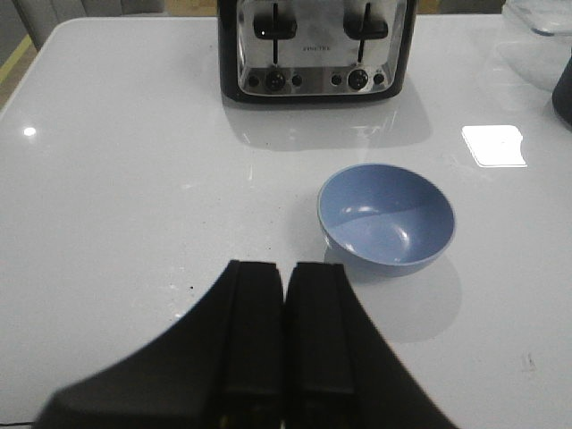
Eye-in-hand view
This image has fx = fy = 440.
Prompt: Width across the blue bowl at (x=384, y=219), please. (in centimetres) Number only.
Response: 13.1

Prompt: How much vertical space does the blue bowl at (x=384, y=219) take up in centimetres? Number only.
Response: 5.4

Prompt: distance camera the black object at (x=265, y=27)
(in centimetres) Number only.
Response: 55.0

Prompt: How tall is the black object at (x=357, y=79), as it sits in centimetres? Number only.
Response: 5.4

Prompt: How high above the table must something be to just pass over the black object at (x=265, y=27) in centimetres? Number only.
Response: 13.0

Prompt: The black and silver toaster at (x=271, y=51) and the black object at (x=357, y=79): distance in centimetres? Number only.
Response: 12.6

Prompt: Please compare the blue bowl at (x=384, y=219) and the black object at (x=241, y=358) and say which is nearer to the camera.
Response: black object

